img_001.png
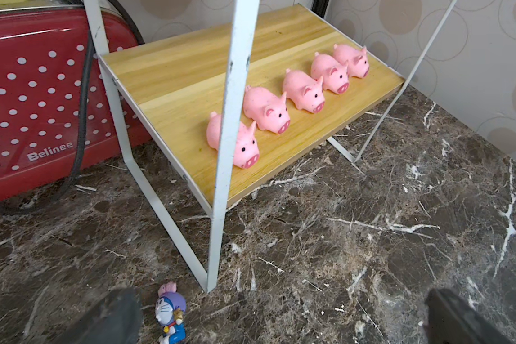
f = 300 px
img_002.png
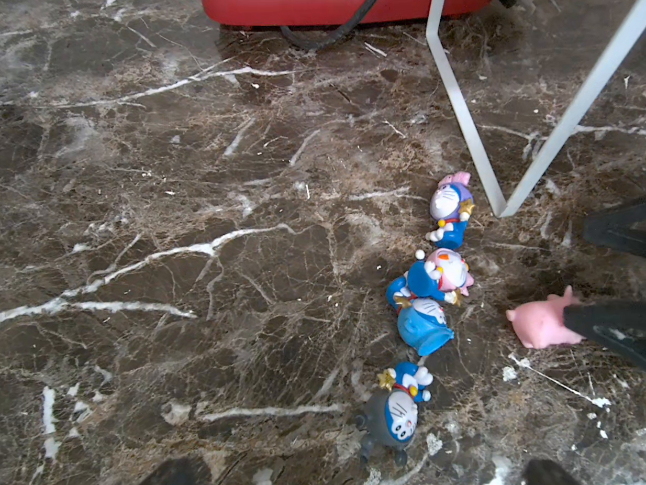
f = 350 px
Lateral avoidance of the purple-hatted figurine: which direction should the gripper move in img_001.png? right
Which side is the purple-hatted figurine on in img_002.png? right
